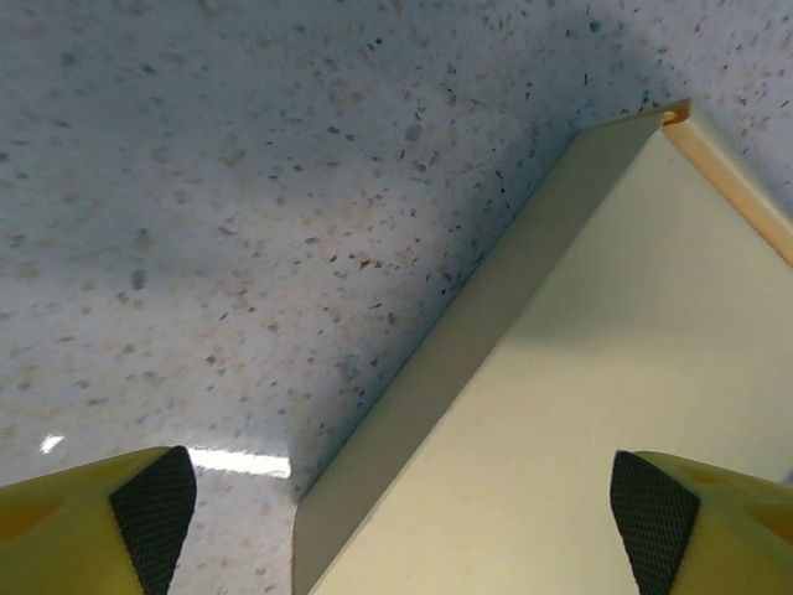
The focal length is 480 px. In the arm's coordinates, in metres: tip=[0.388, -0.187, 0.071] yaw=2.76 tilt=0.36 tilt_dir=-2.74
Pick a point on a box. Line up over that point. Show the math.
Box: pixel (582, 409)
Spot straight below the gripper: (355, 367)
Offset right in the image: about 0.051 m
Offset up in the image: about 0.000 m
Image right, in the arm's axes = (cos(yaw), sin(yaw)) = (cos(2.76), sin(2.76)) = (-0.928, 0.372)
Image up, in the arm's axes = (-sin(yaw), cos(yaw)) = (-0.372, -0.928)
Move = offset right * image right + offset up * image up = 0.051 * (-0.928, 0.372) + 0.000 * (-0.372, -0.928) = (-0.047, 0.019) m
New position = tip + move = (0.388, -0.187) + (-0.047, 0.019) = (0.341, -0.168) m
Distance to move = sqrt((-0.047)^2 + 0.019^2) = 0.051 m
Already lined up (within 0.02 m)? 0.051 >= 0.02, so no
